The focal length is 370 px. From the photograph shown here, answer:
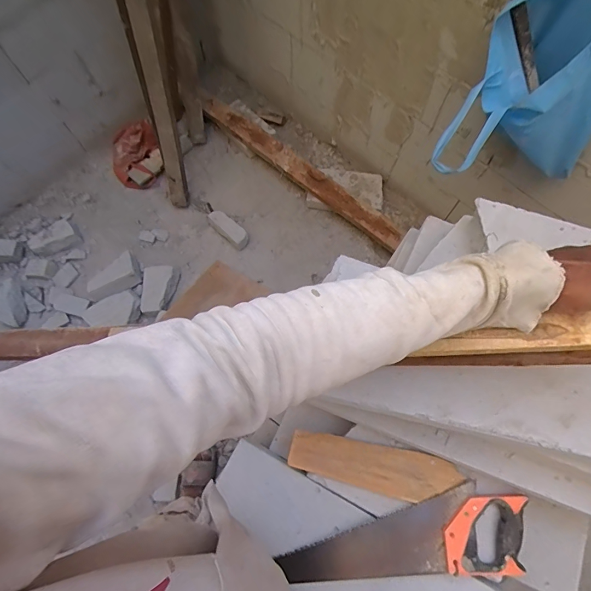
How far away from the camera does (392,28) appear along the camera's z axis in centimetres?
117.0

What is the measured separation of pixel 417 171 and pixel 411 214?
0.209 m

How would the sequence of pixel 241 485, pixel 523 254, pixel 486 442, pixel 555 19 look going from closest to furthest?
1. pixel 523 254
2. pixel 486 442
3. pixel 241 485
4. pixel 555 19

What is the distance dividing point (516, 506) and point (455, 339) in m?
0.437

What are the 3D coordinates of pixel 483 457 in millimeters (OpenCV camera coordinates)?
(307, 265, 599)

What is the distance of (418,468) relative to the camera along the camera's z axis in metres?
0.637

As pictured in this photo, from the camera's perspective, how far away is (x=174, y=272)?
1.567 m

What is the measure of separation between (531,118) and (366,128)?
0.864 metres

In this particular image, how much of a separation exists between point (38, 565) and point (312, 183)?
158.4cm

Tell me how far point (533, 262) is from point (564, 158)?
2.812 ft

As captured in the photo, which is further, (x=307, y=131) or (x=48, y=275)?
(x=307, y=131)

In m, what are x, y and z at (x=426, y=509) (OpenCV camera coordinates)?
(0.221, 0.362, 0.622)

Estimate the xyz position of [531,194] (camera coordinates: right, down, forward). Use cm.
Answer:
(76.1, -32.5, 118.3)

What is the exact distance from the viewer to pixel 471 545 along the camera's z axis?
0.596m

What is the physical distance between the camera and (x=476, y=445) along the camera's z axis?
597mm

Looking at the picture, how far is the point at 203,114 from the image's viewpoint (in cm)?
177.2

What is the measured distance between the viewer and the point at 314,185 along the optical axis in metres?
1.634

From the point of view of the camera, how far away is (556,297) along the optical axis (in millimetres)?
307

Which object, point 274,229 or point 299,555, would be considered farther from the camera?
point 274,229

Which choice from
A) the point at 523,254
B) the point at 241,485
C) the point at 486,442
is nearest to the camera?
the point at 523,254

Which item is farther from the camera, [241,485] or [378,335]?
[241,485]

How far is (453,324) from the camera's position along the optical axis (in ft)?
0.979

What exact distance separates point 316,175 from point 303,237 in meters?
0.277
